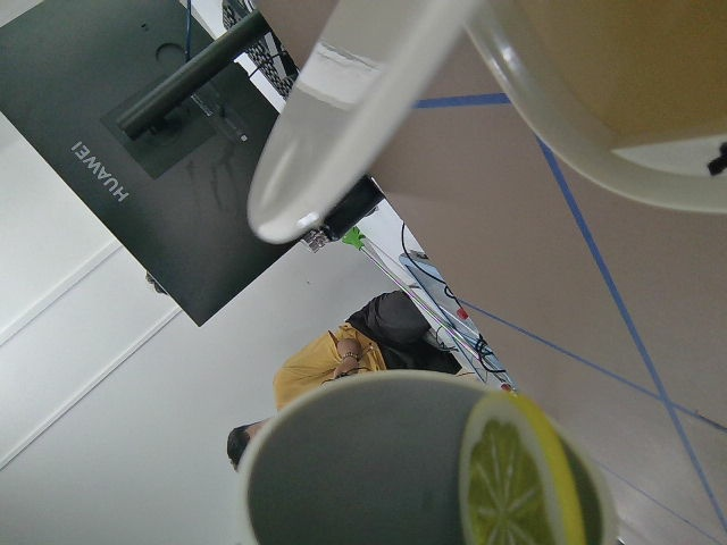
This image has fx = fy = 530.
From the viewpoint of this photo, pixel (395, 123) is 80 mm away.
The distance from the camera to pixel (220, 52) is 737 mm.
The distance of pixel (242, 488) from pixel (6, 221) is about 2669 mm.
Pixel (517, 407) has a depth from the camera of 143 mm.
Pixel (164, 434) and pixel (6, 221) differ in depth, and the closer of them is pixel (6, 221).
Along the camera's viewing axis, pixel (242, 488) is 126 mm out.
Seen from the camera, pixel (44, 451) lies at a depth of 2532 mm.
